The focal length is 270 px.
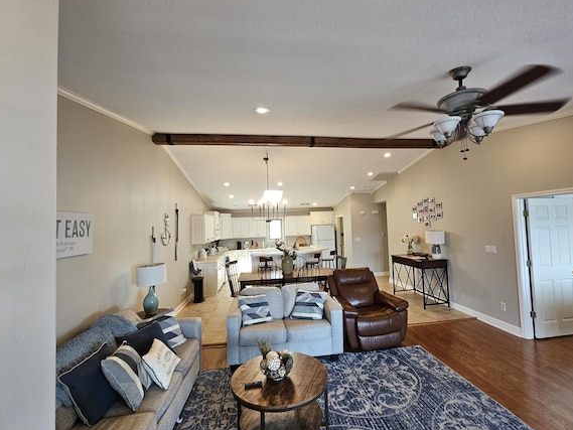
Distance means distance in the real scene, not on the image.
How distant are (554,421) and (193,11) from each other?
13.1ft

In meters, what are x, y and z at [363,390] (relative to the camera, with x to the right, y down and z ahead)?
(0.76, 1.72, 2.66)

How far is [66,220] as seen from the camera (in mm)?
2569

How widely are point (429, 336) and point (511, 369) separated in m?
1.00

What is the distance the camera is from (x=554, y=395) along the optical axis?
7.99 ft

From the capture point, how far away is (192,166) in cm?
588

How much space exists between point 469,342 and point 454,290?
1.60 m

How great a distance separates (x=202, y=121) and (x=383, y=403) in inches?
146

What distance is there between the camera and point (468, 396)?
2469mm

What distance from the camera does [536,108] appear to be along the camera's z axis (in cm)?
302

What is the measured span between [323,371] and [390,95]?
270cm

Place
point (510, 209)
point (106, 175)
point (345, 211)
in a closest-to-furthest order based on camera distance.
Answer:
point (106, 175) → point (510, 209) → point (345, 211)

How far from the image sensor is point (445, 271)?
5235 millimetres

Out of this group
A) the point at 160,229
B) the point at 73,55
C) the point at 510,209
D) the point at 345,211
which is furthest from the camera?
the point at 345,211

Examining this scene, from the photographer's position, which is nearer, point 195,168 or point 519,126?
point 519,126

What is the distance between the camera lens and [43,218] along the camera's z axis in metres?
1.06

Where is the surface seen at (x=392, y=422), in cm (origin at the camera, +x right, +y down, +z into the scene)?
(87, 170, 221)

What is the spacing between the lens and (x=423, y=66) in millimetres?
2225

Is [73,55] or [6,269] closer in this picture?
[6,269]

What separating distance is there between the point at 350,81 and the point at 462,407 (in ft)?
10.1

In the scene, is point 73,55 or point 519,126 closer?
point 73,55

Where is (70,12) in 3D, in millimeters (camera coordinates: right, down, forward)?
(-1268, -1195, 1673)

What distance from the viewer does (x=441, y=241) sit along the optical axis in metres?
5.10
